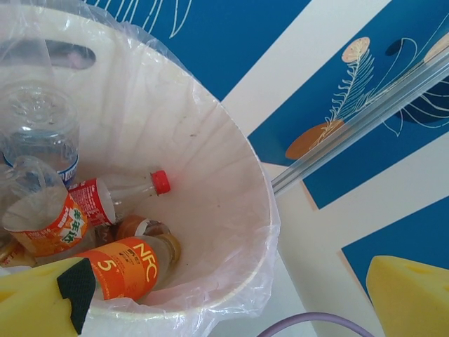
(1) Is the orange-labelled bottle marked NFC seen at 127,266 within a radius of 400 millimeters around the gripper fingertips? Yes or no?
Solution: Yes.
(2) What is the separation between the fingertips and the red-capped bottle seen at 129,190?
Solution: 285 millimeters.
